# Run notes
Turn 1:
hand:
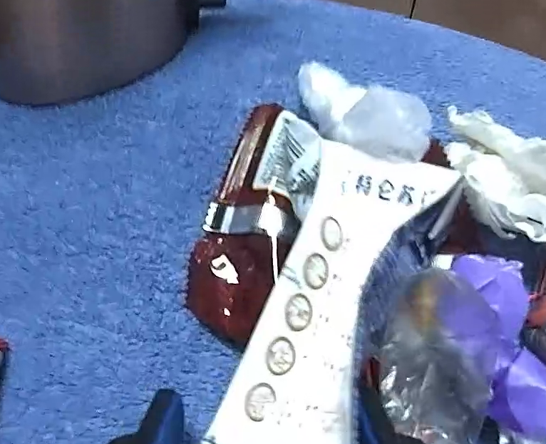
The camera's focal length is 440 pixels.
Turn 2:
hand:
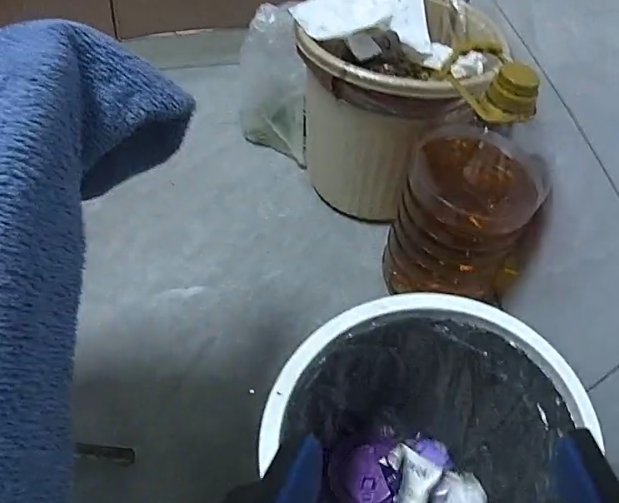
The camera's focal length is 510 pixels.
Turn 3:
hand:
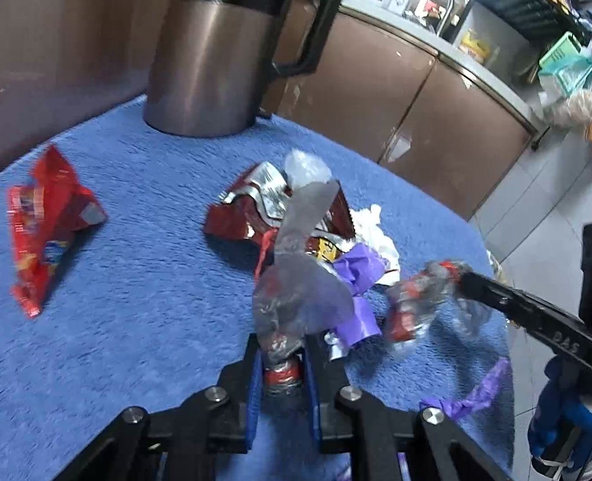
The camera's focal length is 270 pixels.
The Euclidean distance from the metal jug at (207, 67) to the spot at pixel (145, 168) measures 5 inches.
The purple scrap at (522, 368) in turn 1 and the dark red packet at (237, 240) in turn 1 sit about 4 inches from each other.
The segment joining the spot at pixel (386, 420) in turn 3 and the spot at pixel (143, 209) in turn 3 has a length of 8 inches.
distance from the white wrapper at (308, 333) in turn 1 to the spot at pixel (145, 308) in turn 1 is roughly 3 inches
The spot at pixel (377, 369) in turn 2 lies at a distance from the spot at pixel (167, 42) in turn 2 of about 31 inches.
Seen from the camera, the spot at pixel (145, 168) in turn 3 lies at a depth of 9 inches.
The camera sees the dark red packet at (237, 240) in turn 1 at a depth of 6 inches.
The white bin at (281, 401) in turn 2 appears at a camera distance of 13 inches.
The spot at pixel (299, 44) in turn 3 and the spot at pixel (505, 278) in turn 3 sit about 43 inches from each other.
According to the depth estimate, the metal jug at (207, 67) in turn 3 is 9 inches from the camera.
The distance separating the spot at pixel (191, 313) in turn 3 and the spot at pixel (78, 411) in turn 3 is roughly 4 inches.
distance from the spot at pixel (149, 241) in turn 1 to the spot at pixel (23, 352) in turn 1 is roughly 3 inches
